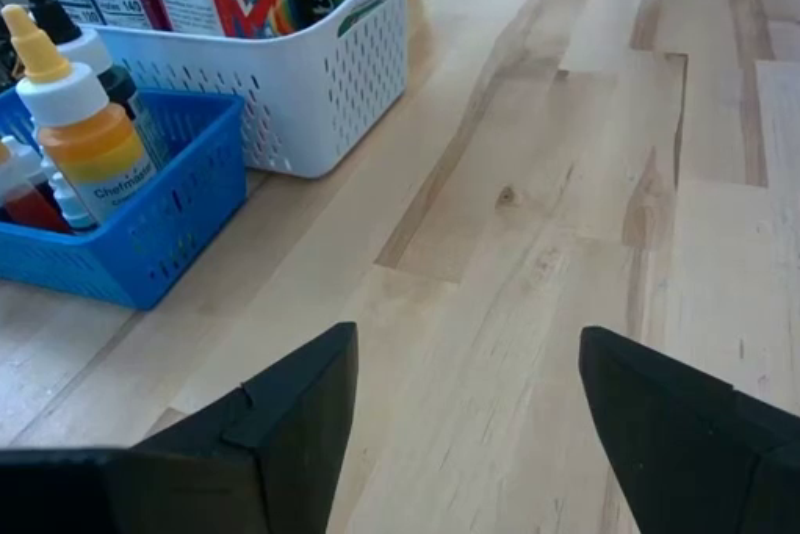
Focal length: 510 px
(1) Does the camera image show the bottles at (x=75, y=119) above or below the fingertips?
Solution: Above.
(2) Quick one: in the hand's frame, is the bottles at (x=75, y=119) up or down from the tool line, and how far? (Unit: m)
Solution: Up by 0.039 m.
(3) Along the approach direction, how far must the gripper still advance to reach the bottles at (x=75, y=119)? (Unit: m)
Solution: 0.107 m.
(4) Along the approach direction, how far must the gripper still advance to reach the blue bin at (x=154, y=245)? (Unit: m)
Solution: 0.112 m.
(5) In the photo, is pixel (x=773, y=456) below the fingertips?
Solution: Yes.
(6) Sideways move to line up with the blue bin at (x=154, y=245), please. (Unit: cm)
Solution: Left by 12.8 cm.
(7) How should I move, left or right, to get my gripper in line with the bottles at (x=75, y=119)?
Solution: Left.
